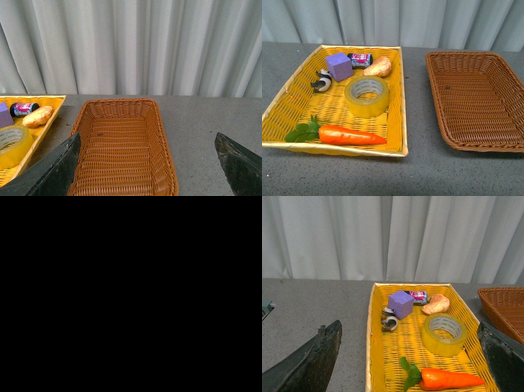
the tape at (10, 151) distance from viewpoint (centimetres) = 37.5
spatial distance the brown basket at (118, 151) to the tape at (10, 151) (centimetres) = 25.4
camera depth of the brown basket at (118, 151) (centimetres) = 42.5
the spot at pixel (235, 69) camera distance (centimetres) = 67.6
est. distance the spot at pixel (180, 86) to the spot at pixel (235, 69) (centimetres) = 23.1
